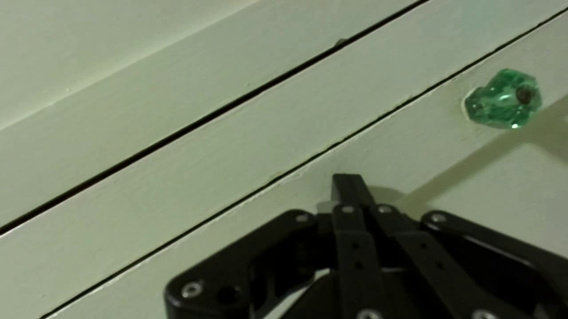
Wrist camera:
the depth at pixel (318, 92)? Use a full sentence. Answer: The distance between the lens and pixel (318, 92) is 185 mm.
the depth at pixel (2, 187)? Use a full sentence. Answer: The distance between the lens and pixel (2, 187) is 162 mm.
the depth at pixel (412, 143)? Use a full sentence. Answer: The distance between the lens and pixel (412, 143) is 192 mm.
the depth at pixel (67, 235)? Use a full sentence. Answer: The distance between the lens and pixel (67, 235) is 165 mm.
